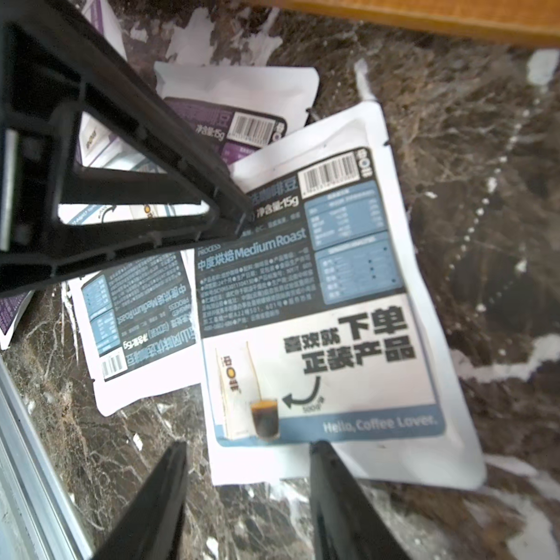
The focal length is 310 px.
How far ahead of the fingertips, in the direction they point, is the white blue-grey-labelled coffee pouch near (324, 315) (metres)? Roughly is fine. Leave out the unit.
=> 0.04
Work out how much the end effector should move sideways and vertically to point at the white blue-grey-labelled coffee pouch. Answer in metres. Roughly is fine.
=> right 0.03, up 0.02
